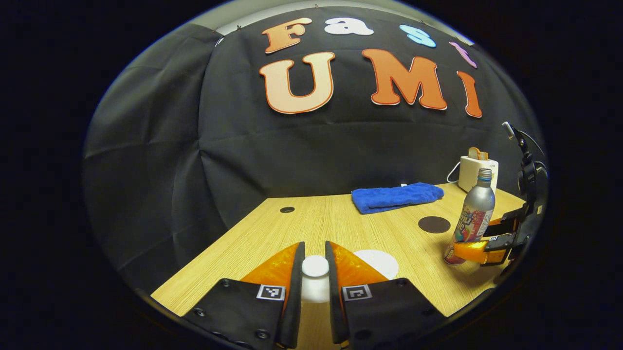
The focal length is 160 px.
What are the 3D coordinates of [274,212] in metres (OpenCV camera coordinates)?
(-0.138, 0.146, 0.549)

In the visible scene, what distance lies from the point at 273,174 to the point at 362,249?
1.599 ft

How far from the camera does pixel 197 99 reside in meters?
0.485

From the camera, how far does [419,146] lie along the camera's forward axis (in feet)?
1.734

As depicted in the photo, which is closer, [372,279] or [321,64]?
[372,279]

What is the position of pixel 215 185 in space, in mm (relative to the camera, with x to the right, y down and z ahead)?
(-448, 40, 626)

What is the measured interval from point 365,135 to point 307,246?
48.4 cm

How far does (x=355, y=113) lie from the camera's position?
1.745 ft

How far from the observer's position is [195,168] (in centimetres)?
52.9

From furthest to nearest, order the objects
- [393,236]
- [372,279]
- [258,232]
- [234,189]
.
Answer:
[234,189] → [258,232] → [393,236] → [372,279]

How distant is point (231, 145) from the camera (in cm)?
60.2

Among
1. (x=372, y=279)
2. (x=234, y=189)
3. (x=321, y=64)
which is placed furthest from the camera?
(x=234, y=189)

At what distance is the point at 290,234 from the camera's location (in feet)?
1.300

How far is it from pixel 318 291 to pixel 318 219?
398mm

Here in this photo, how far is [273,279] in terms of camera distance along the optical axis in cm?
7.7

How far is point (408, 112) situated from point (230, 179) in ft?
2.753

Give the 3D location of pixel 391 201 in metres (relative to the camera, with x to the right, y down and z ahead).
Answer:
(0.253, 0.084, 0.446)

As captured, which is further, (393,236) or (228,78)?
(228,78)

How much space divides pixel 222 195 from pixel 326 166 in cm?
50.5

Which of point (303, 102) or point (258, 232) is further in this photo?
point (303, 102)

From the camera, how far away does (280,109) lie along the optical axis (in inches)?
22.03

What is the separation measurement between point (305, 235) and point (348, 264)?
1.014 ft

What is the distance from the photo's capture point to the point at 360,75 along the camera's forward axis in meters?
0.467
